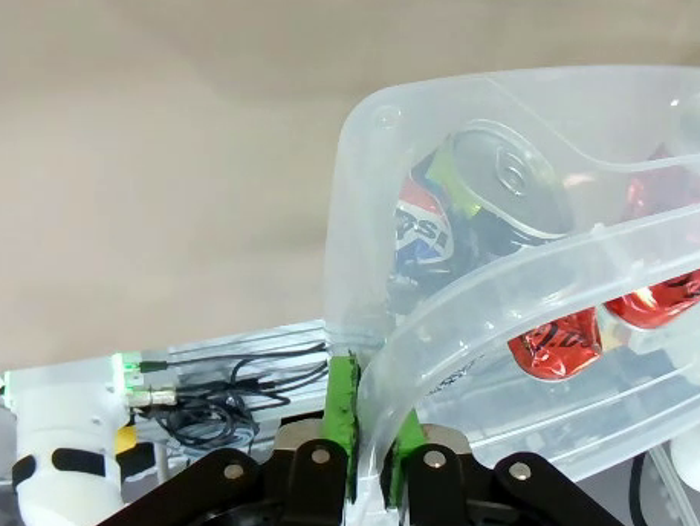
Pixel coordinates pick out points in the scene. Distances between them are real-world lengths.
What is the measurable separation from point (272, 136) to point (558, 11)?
18.9 cm

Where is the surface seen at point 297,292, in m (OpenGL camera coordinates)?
(-0.041, -0.023, -0.434)

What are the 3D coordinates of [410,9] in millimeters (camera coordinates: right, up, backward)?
(33, 135, -275)

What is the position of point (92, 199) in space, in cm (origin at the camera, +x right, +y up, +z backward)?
(-15.6, 3.8, -31.0)

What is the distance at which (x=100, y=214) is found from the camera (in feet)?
1.052

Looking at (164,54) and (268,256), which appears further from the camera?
(268,256)

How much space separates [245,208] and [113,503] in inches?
13.27

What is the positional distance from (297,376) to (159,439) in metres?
0.246

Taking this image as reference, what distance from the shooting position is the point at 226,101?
0.947 ft

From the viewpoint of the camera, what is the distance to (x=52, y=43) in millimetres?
231

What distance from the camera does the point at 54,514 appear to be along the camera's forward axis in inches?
17.00

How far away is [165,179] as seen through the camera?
317 millimetres

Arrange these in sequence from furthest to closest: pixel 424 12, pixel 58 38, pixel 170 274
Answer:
pixel 170 274
pixel 424 12
pixel 58 38

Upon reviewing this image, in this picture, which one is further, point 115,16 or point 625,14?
point 625,14

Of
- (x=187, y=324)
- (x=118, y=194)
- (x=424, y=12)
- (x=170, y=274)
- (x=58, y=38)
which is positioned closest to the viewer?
(x=58, y=38)

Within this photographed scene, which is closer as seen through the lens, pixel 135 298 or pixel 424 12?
pixel 424 12

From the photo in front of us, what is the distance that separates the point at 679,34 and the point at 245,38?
30.4cm

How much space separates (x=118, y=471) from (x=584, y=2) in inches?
22.93

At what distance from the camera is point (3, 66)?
230 mm

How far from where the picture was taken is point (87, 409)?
20.41 inches

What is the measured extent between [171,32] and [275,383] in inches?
25.06

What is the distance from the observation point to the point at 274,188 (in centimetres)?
34.6

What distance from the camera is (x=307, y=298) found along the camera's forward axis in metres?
0.446
